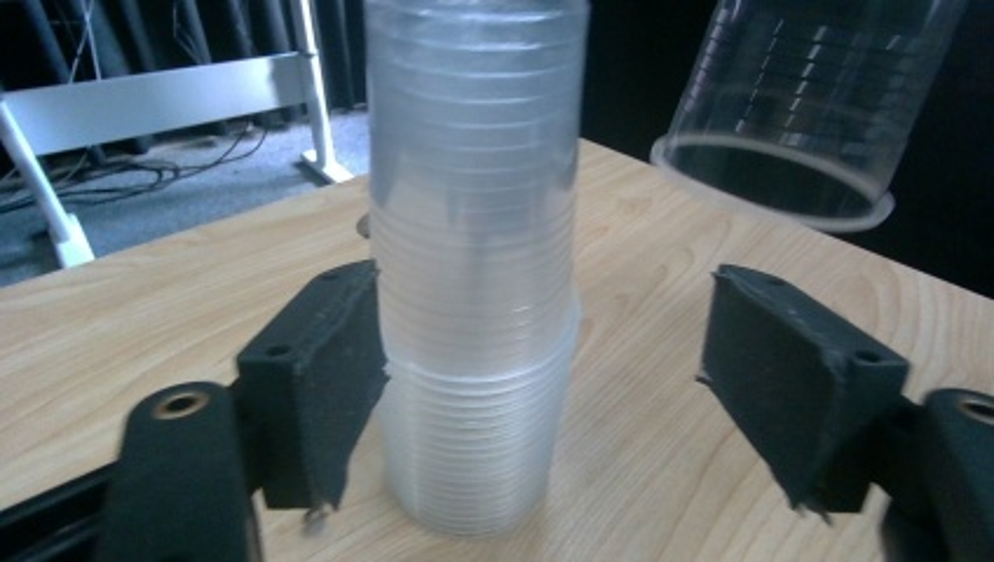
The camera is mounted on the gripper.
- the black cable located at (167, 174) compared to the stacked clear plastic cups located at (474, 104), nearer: stacked clear plastic cups
